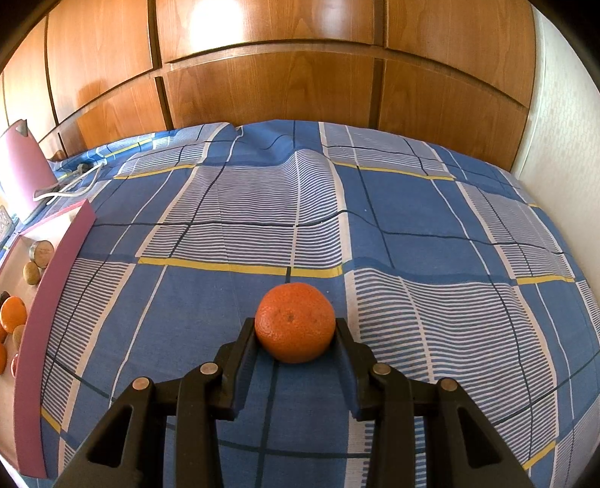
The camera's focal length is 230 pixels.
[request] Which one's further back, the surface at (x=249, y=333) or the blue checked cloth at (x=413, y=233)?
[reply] blue checked cloth at (x=413, y=233)
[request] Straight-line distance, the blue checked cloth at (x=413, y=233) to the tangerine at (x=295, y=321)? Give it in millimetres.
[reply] 137
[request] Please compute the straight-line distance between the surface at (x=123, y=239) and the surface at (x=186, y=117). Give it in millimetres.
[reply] 301
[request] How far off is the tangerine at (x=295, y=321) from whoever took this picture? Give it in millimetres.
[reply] 94
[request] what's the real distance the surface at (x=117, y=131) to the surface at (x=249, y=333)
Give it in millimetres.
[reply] 543
